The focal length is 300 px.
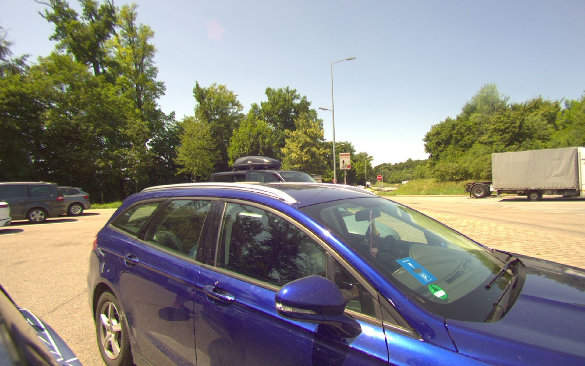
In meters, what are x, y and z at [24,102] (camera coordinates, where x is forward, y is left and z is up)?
(25.16, 21.82, 6.41)

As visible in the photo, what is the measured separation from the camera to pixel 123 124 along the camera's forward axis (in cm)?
2777

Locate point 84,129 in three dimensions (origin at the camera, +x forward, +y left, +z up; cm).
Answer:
(2443, 1637, 410)

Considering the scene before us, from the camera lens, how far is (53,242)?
8.35 metres

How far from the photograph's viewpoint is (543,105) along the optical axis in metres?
40.4

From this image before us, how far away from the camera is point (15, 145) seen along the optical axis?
20.9 m

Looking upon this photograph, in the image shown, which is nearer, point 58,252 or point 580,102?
point 58,252

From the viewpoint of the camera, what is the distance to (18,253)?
689 cm

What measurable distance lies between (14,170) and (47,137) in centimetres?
339

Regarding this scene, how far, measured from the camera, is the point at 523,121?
3491 cm

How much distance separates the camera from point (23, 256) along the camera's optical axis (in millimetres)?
6664

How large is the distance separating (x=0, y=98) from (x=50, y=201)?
14557 mm

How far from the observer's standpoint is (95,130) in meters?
25.0

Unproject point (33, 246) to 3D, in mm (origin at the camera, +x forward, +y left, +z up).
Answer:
(7880, 6604, -1622)

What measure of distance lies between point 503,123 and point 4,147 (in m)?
47.7

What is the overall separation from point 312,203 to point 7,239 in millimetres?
10712

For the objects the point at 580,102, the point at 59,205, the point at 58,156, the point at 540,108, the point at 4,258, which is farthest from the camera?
the point at 540,108

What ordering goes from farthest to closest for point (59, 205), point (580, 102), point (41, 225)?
point (580, 102) > point (59, 205) > point (41, 225)

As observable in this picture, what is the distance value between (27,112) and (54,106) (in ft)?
7.15

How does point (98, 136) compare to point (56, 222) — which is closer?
point (56, 222)

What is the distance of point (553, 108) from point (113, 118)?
167 ft

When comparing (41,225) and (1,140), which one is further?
(1,140)

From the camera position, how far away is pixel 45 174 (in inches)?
953
